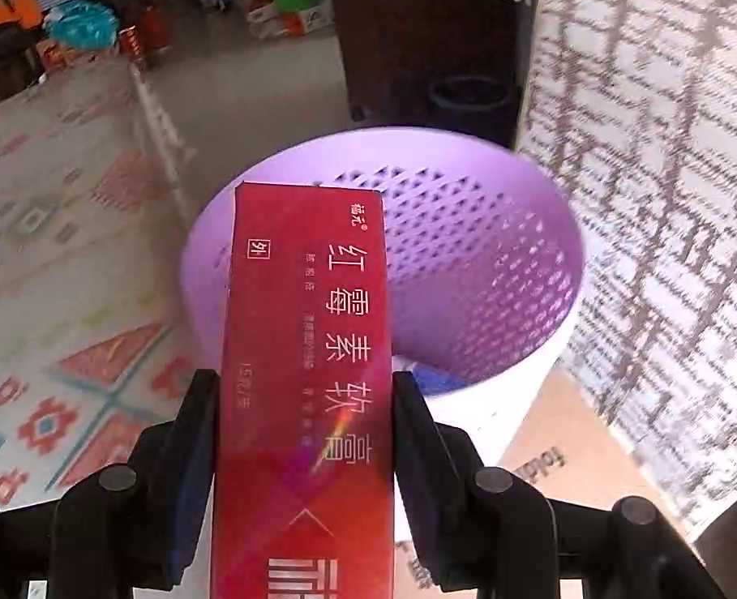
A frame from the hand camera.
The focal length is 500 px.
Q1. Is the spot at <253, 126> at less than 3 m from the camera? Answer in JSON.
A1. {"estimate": true}

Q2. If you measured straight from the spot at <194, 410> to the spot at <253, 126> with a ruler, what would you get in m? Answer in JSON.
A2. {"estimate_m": 2.005}

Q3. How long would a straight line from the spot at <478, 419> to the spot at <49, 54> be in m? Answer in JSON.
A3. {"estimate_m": 2.817}

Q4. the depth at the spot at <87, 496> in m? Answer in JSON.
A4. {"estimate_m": 0.067}

